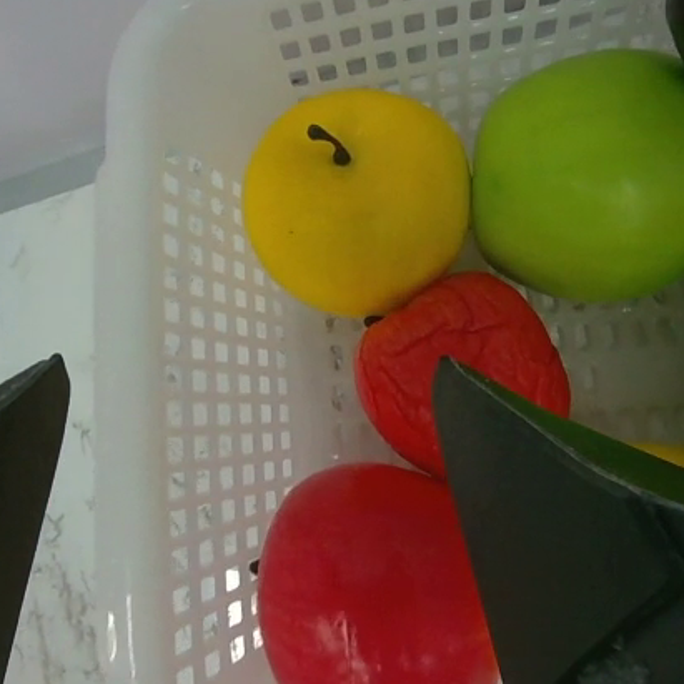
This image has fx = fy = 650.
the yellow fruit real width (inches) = 3
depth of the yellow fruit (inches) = 8
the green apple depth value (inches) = 7
